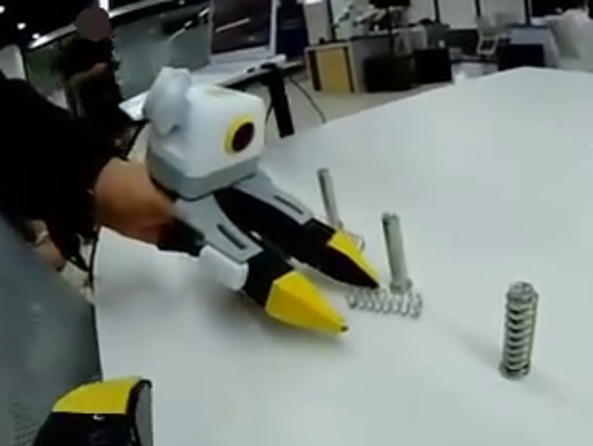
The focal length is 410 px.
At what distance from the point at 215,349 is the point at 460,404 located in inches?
6.56

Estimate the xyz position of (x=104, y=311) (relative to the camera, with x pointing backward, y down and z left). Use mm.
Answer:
(-353, 83, 188)

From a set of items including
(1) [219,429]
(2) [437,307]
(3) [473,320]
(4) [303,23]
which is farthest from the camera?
(4) [303,23]

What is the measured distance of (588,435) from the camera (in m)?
0.134

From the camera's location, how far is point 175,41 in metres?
5.485

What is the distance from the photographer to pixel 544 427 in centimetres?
15.0

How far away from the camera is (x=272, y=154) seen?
676 mm

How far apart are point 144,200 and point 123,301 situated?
0.131 metres

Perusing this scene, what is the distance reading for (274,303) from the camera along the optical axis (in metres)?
0.246

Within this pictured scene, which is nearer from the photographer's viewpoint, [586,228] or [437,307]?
[437,307]

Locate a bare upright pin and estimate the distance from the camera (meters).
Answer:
[396, 249], 0.262 meters

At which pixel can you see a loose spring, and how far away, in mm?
(385,303), 269 mm

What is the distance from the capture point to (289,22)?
18.693 ft

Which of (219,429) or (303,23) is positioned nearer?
(219,429)

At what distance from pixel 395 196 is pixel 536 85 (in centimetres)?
64.9

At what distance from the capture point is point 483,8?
4.970 meters

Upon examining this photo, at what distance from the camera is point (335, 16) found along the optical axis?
5726 mm

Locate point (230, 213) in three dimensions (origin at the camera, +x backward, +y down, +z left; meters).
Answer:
(-0.303, -0.007, 0.050)

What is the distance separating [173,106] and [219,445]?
20.1cm
